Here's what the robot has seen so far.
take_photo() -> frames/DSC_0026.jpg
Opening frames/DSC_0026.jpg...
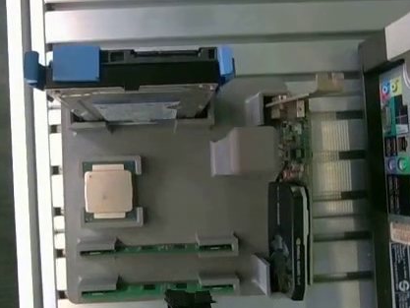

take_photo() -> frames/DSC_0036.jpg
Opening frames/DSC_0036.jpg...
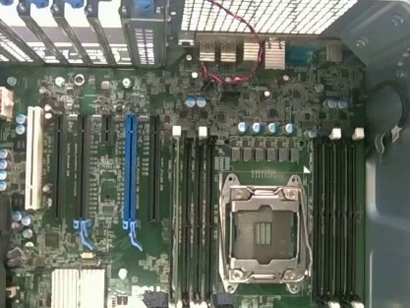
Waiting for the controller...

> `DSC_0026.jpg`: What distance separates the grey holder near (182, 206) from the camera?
About 366 millimeters
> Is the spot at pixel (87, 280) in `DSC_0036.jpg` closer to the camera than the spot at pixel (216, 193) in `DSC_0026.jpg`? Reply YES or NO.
YES
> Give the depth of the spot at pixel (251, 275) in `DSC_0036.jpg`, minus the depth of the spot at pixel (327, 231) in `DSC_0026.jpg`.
-56 millimeters
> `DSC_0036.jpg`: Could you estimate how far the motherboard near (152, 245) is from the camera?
About 330 millimeters
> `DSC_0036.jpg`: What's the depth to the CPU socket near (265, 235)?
About 340 millimeters
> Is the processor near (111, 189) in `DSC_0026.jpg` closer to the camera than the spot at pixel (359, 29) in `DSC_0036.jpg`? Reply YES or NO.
NO
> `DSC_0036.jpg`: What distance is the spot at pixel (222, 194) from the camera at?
About 338 millimeters
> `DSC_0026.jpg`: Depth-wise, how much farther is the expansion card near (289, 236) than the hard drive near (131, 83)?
About 90 millimeters
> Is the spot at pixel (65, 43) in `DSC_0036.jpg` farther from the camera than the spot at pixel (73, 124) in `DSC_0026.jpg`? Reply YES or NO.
NO
